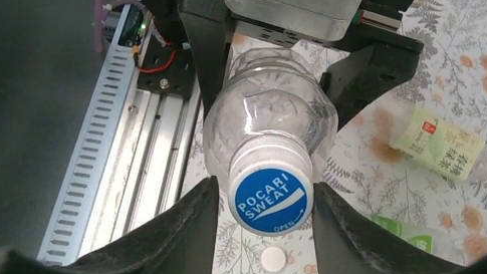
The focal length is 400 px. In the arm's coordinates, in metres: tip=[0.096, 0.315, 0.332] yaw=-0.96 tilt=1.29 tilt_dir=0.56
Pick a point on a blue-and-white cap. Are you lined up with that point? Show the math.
Blue-and-white cap: at (269, 185)
Going straight down, the gripper lands at: (264, 189)
Gap right in the image ≈ -0.001 m
Gap up in the image ≈ -0.004 m
Image right, in the arm's axes = (cos(yaw), sin(yaw)) = (cos(-0.96), sin(-0.96)) = (0.574, -0.819)
Image up, in the arm's axes = (-sin(yaw), cos(yaw)) = (0.819, 0.574)
Move = gap right · image right + gap up · image up = -0.001 · (0.574, -0.819) + (-0.004) · (0.819, 0.574) = (-0.004, -0.001) m
Target = tip + move = (0.096, 0.315) + (-0.004, -0.001) = (0.092, 0.314) m
Distance to move = √((-0.004)² + (-0.001)²) = 0.004 m
Lined up (within 0.02 m)? 0.004 < 0.02, so yes
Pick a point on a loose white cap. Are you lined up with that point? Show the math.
Loose white cap: at (274, 258)
Going straight down, the gripper lands at: (264, 189)
Gap right in the image ≈ 0.062 m
Gap up in the image ≈ 0.015 m (measured in the arm's xy plane; from this camera angle, the point appears below the landing spot)
Image right, in the arm's axes = (cos(yaw), sin(yaw)) = (cos(-0.96), sin(-0.96)) = (0.574, -0.819)
Image up, in the arm's axes = (-sin(yaw), cos(yaw)) = (0.819, 0.574)
Move = gap right · image right + gap up · image up = 0.062 · (0.574, -0.819) + 0.015 · (0.819, 0.574) = (0.048, -0.042) m
Target = tip + move = (0.096, 0.315) + (0.048, -0.042) = (0.144, 0.273) m
Distance to move = √(0.048² + (-0.042)²) = 0.064 m
Lined up (within 0.02 m)? 0.064 ≥ 0.02, so no
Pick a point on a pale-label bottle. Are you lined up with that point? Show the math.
Pale-label bottle: at (438, 145)
Going straight down, the gripper lands at: (264, 189)
Gap right in the image ≈ 0.259 m
Gap up in the image ≈ 0.150 m
Image right, in the arm's axes = (cos(yaw), sin(yaw)) = (cos(-0.96), sin(-0.96)) = (0.574, -0.819)
Image up, in the arm's axes = (-sin(yaw), cos(yaw)) = (0.819, 0.574)
Move = gap right · image right + gap up · image up = 0.259 · (0.574, -0.819) + 0.150 · (0.819, 0.574) = (0.272, -0.126) m
Target = tip + move = (0.096, 0.315) + (0.272, -0.126) = (0.368, 0.189) m
Distance to move = √(0.272² + (-0.126)²) = 0.300 m
Lined up (within 0.02 m)? 0.300 ≥ 0.02, so no
